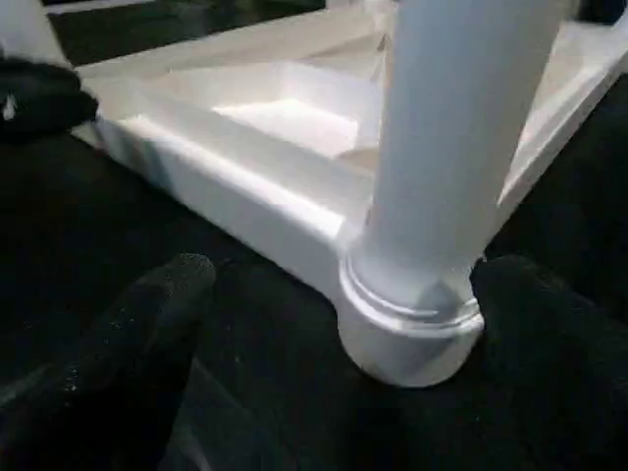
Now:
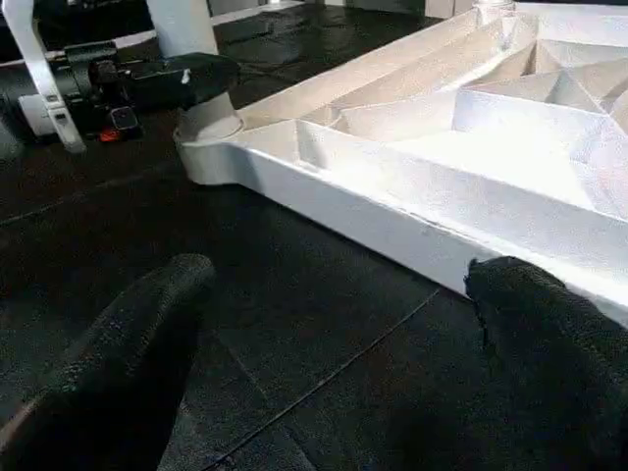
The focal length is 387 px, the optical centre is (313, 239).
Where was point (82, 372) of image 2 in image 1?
on the gripper
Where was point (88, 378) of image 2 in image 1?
on the gripper
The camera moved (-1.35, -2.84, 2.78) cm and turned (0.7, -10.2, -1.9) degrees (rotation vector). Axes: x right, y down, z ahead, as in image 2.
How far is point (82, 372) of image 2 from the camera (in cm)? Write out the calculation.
Match in image 1: it moves with the camera, so can't triangulate
Depth by eye ≈ 6.0 cm
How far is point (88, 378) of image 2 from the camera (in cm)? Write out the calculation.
Match in image 1: it moves with the camera, so can't triangulate
Depth by eye ≈ 6.0 cm
